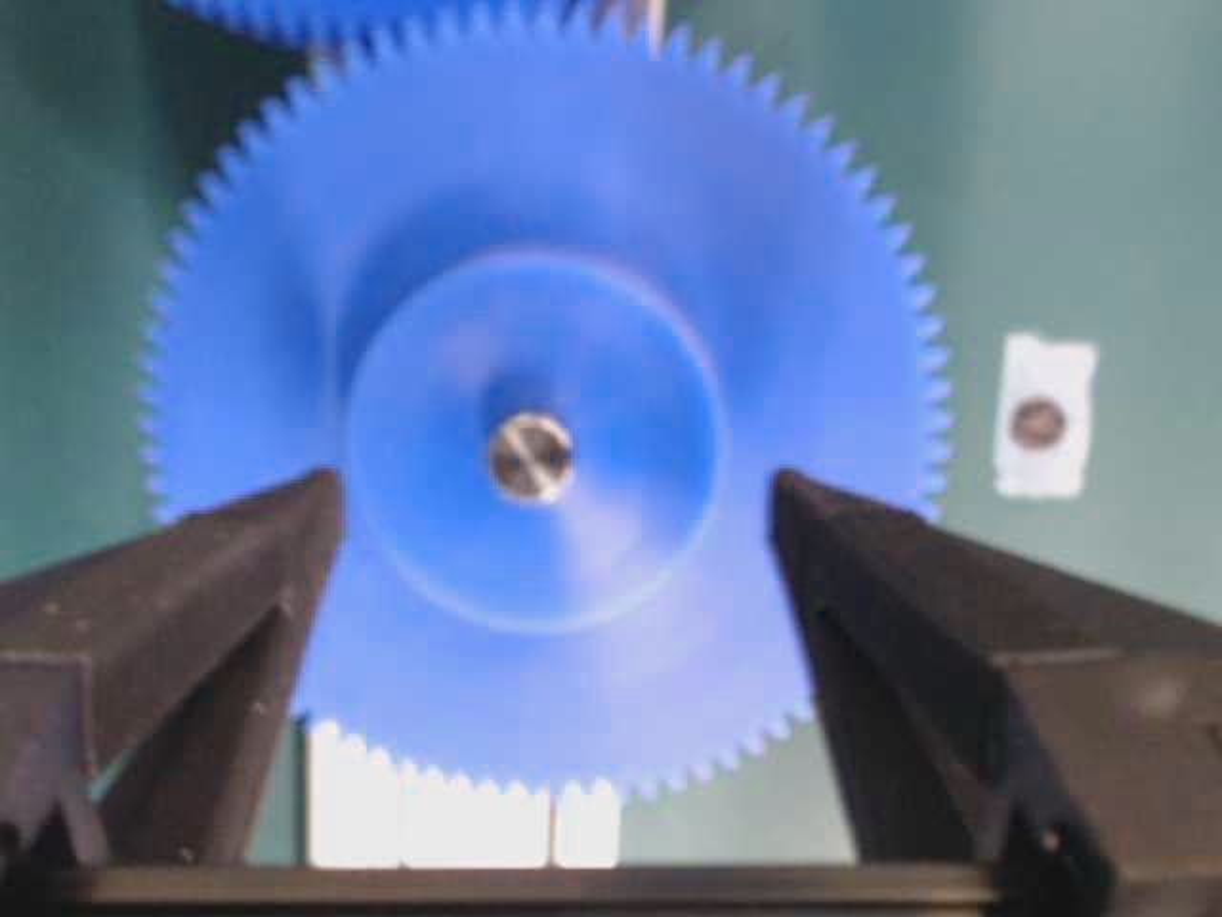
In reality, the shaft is 0.011 m wide.
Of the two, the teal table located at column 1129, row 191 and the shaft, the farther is the teal table.
